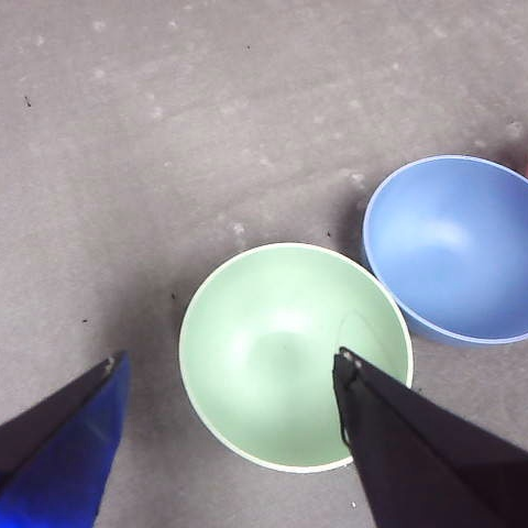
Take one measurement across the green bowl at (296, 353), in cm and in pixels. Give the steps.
Physical size ≈ 15.2 cm
Edge pixels: (221, 443), (360, 265)
Apparent size = sqrt((360 - 221)^2 + (443 - 265)^2) = 226 px
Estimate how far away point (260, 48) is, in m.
0.558
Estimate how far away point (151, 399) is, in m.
0.388
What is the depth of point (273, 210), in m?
0.463
